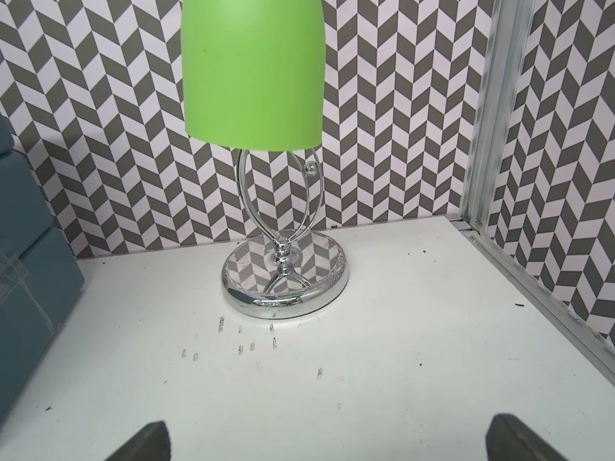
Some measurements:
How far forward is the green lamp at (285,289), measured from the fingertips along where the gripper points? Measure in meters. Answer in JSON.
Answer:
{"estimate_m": 0.220}
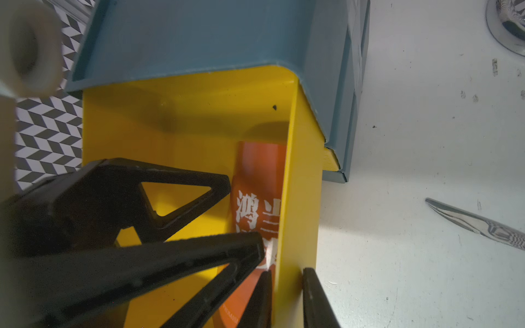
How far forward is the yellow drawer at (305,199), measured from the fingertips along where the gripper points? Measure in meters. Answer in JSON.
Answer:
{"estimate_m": 0.018}
